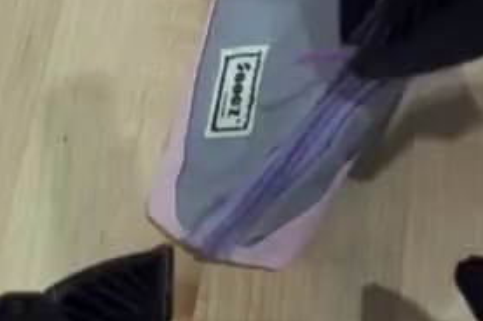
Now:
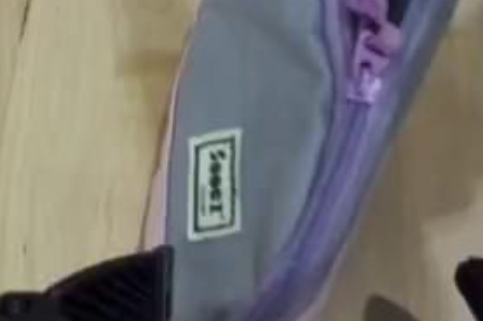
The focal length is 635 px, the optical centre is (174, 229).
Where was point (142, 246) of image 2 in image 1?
[169, 145]
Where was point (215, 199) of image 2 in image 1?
[234, 105]
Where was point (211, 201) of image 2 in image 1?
[231, 106]
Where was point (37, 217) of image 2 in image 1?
[78, 111]
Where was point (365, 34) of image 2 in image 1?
moved
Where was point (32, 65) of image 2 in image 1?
out of view
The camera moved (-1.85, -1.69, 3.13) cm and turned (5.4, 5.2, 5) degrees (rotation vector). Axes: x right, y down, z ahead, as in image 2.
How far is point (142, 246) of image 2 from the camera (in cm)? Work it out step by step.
Match in image 1: (169, 145)
Lens distortion: small
Without the rotation = (169, 145) rotated by (-5.4, -5.2, -5) degrees = (107, 208)
Parallax in y = 208 − 246 = -38 px
Pixels from centre = 208 − 229 = -21 px
Depth = (focal length × move down − pixels from centre × move ahead) / parallax = (635 × (-1.69) − (-21) × 3.13) / (-38) = (-1073.15 − (-65.73)) / (-38) = -1007.42 / (-38) = 26.5 cm
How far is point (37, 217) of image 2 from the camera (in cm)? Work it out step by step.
Match in image 1: (78, 111)
Lens distortion: small
Without the rotation = (78, 111) rotated by (-5.4, -5.2, -5) degrees = (12, 182)
Parallax in y = 182 − 217 = -35 px
Pixels from centre = 182 − 229 = -47 px
Depth = (focal length × move down − pixels from centre × move ahead) / parallax = (635 × (-1.69) − (-47) × 3.13) / (-35) = (-1073.15 − (-147.11)) / (-35) = -926.04 / (-35) = 26.5 cm
